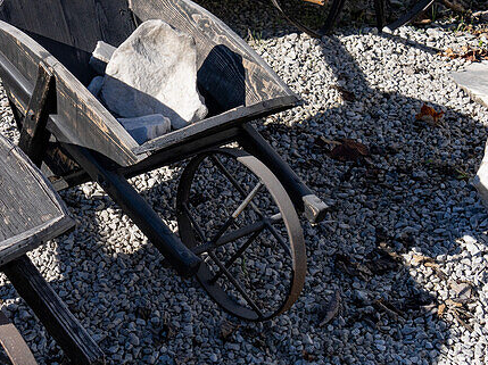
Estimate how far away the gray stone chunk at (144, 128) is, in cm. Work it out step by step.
Edge pixels: (123, 127), (170, 122)
Physical size ≈ 15.7 cm
Size in pixels = √((170 - 123)² + (127 - 122)²) = 47 px
Focal length ≈ 910 px
Distance from the camera = focal length · physical size / size in pixels = 910 · 15.7 / 47 = 304.0 cm
